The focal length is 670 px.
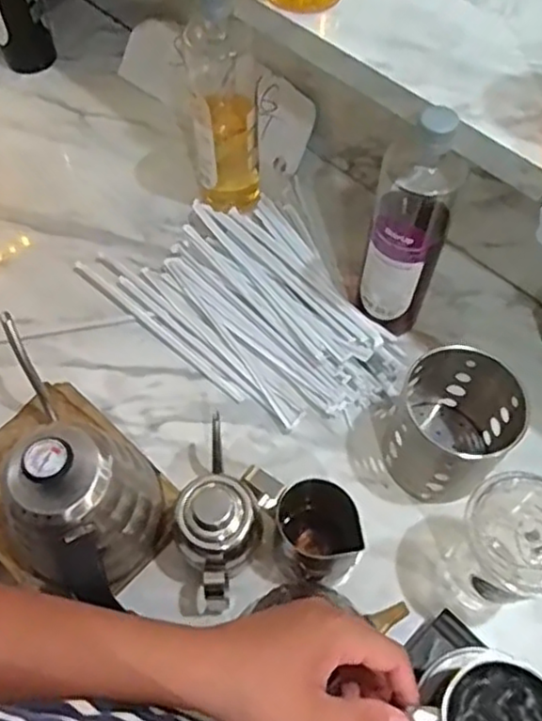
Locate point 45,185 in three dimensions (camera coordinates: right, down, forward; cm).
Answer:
(-29.4, -22.8, 85.9)

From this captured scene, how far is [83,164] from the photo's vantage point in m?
0.87

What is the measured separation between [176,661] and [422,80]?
47.1 centimetres

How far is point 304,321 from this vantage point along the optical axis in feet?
2.29

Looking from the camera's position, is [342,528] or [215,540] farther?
[342,528]

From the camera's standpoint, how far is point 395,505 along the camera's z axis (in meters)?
0.64

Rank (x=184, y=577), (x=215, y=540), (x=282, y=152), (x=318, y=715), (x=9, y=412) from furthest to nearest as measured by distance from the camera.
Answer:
(x=282, y=152) → (x=9, y=412) → (x=184, y=577) → (x=215, y=540) → (x=318, y=715)

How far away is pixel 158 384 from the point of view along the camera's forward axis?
0.70 m

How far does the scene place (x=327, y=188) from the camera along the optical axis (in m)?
0.82

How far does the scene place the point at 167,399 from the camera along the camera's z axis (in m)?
0.69

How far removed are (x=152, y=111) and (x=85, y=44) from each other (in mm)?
168

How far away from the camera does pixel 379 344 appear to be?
670mm

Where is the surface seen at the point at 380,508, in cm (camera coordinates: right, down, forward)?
(10.3, 13.9, 63.7)

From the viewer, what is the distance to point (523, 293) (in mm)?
742

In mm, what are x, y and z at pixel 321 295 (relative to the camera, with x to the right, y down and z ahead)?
(53, -69, 705)

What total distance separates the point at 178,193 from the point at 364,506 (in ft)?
1.38

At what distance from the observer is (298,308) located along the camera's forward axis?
70.4cm

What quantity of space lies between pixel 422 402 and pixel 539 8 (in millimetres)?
866

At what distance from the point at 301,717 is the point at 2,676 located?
0.17m

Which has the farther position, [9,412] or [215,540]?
[9,412]

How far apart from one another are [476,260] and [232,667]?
1.745 ft

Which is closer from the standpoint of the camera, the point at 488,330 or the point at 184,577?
the point at 184,577

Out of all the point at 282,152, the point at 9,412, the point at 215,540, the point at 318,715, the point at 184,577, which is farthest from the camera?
the point at 282,152
